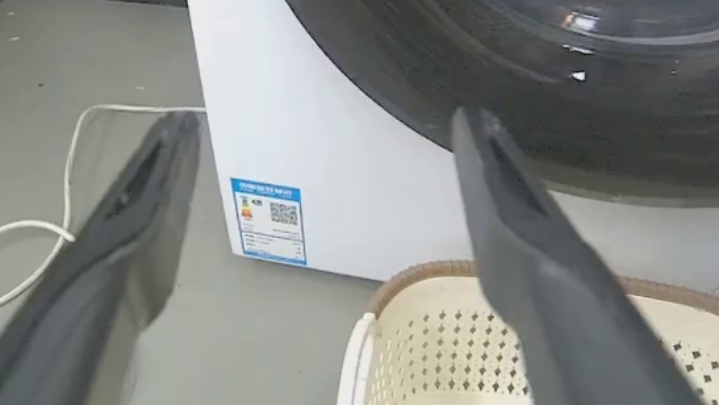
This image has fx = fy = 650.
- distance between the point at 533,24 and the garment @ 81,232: Not in view.
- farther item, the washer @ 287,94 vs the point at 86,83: The point at 86,83.
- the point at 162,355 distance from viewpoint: 64.5 cm.
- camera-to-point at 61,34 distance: 108.7 cm.
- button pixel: Can't see any button.
